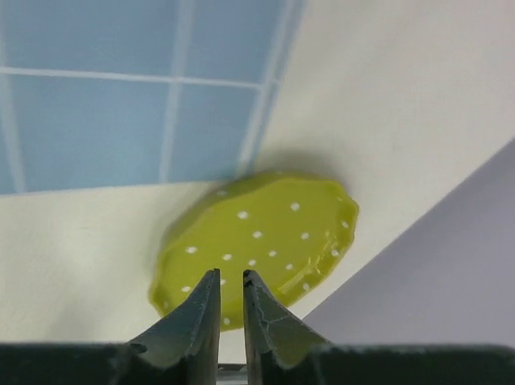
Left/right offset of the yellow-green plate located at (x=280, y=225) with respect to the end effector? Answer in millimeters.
40 right
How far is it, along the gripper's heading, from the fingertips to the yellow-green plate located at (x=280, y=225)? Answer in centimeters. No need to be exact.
12
